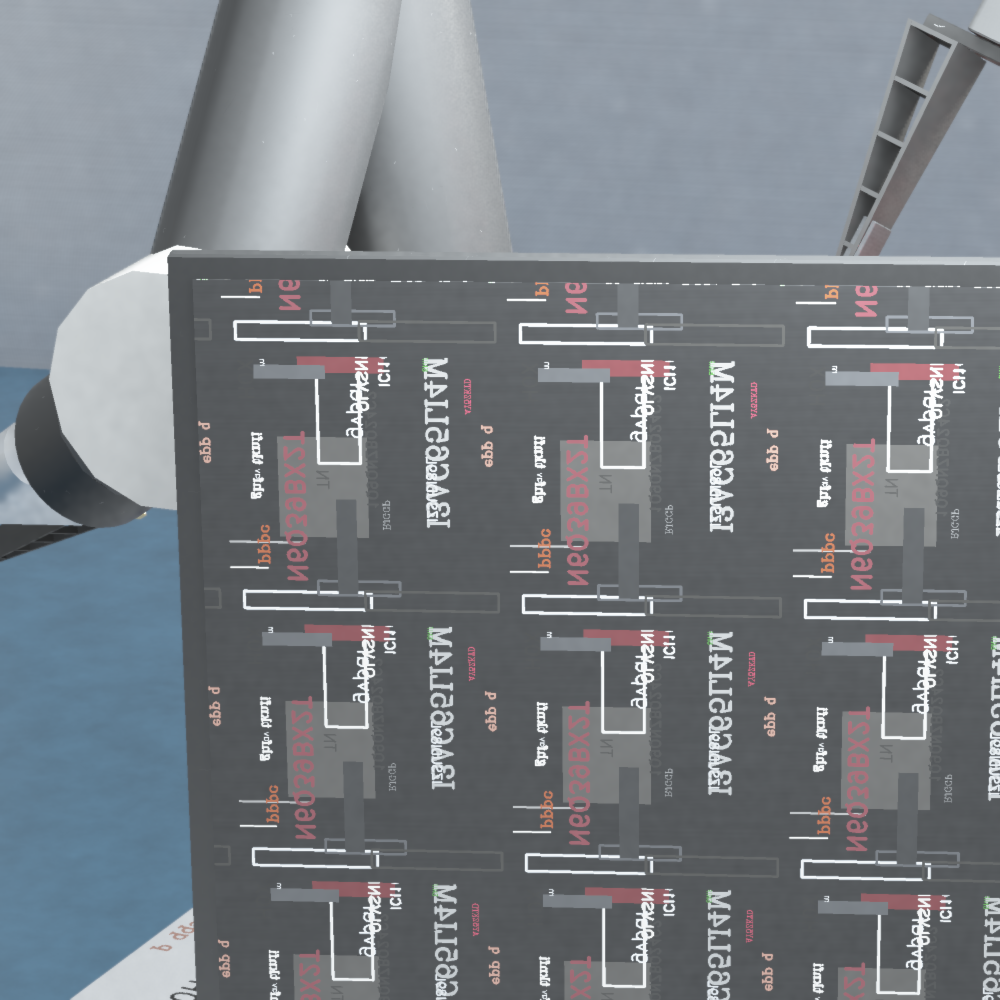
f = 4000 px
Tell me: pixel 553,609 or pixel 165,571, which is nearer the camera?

pixel 553,609

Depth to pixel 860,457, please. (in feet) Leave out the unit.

5

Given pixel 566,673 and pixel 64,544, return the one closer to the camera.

pixel 566,673

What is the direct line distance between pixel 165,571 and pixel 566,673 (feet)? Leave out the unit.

10

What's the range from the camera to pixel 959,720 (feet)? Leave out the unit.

5

